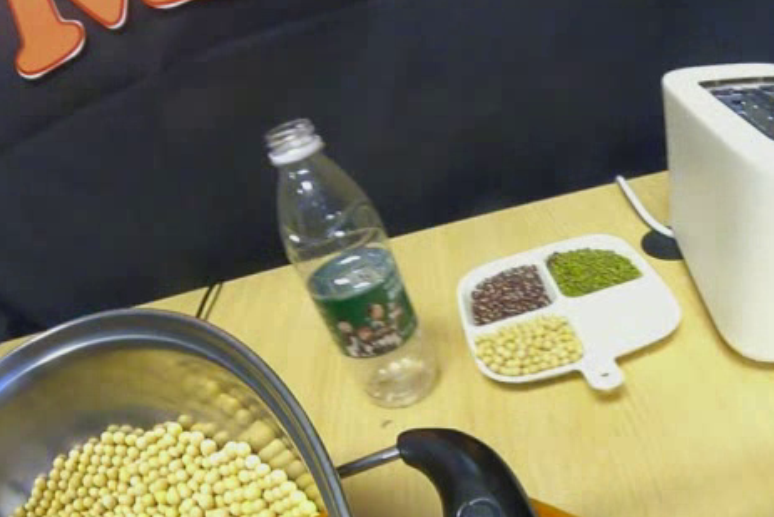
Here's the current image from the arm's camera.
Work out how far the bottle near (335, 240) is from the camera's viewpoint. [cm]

28.7cm, roughly.

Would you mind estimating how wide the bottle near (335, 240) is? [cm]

Best guess: 5.5cm.

